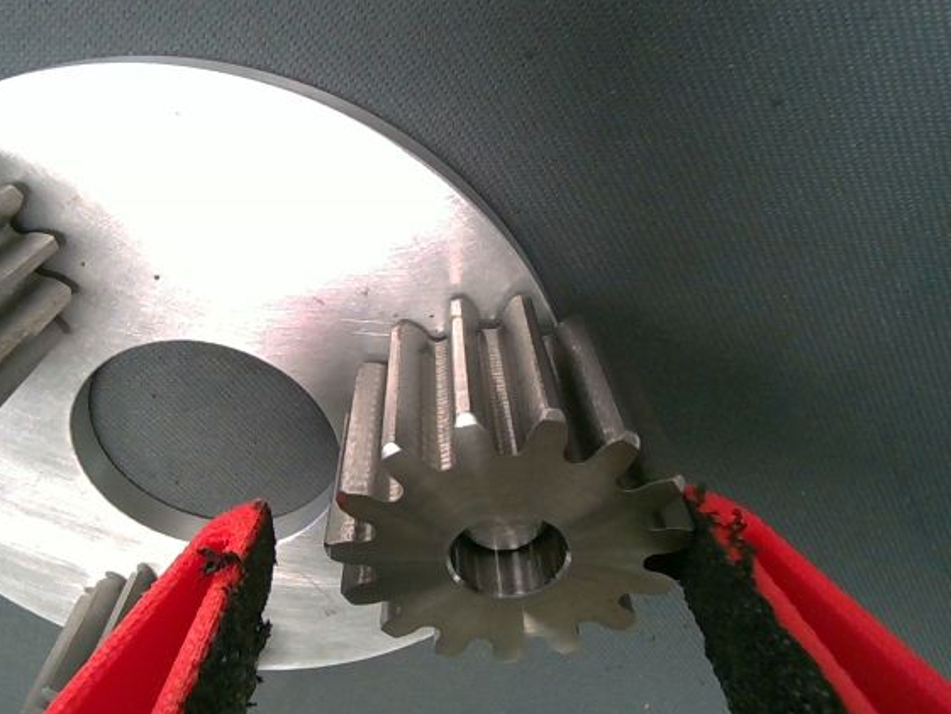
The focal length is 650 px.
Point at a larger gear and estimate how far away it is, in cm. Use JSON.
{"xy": [489, 518], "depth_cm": 8.1}
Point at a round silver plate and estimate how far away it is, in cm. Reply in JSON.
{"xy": [236, 209], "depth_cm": 9.8}
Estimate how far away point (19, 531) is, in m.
0.14
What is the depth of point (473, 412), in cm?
7.7
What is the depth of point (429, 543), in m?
0.08
